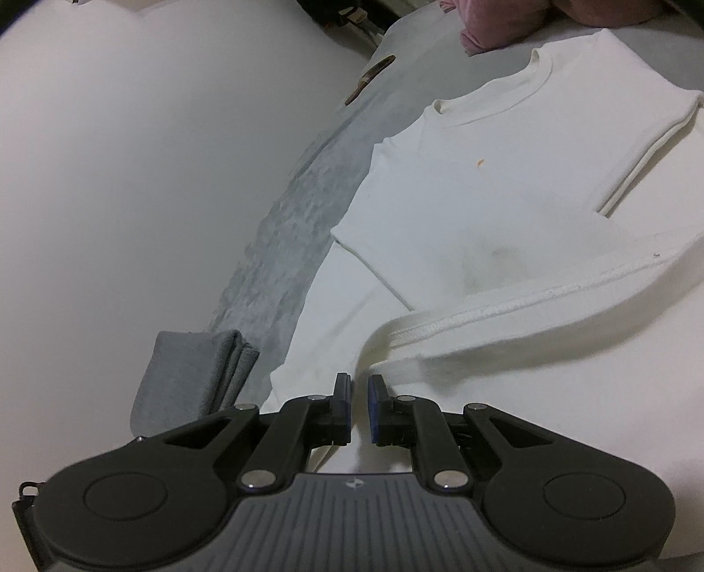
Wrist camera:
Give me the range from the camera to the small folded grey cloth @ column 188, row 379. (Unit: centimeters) 34.6 cm
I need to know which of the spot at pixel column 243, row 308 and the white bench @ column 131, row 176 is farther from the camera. the white bench @ column 131, row 176
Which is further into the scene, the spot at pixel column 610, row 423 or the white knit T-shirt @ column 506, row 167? the white knit T-shirt @ column 506, row 167
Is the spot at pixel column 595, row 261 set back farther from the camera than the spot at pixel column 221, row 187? no
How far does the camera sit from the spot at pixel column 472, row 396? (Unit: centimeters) 12.4 cm
